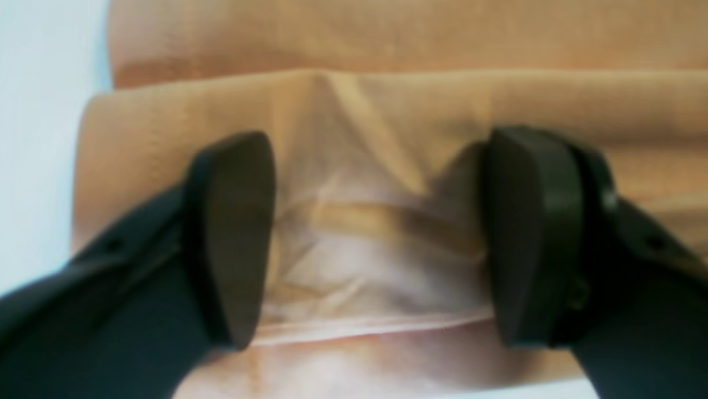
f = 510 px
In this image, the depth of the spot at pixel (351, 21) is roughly 4.4 in.
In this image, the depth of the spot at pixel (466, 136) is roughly 4.2 in.
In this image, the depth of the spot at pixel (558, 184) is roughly 3.1 in.
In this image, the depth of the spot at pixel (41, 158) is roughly 4.9 in.
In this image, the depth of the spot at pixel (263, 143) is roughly 4.1 in.
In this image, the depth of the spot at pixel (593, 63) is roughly 4.3 in.
